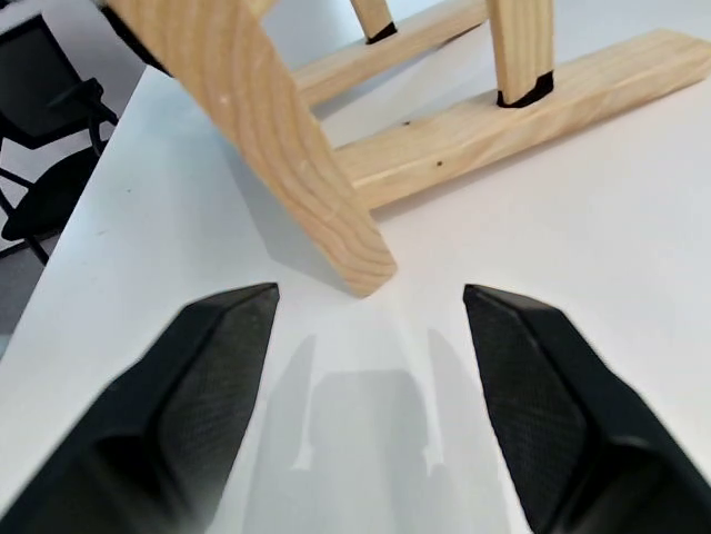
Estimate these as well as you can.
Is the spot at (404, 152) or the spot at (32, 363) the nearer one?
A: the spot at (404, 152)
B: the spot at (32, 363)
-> A
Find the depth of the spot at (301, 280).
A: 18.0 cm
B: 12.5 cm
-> A
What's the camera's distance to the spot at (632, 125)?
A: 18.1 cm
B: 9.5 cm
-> A
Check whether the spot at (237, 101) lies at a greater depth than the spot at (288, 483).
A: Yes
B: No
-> B
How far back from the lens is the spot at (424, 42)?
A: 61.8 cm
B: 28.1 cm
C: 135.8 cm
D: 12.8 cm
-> B
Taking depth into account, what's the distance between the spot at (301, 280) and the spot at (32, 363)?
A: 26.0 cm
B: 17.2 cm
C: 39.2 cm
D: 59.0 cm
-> B
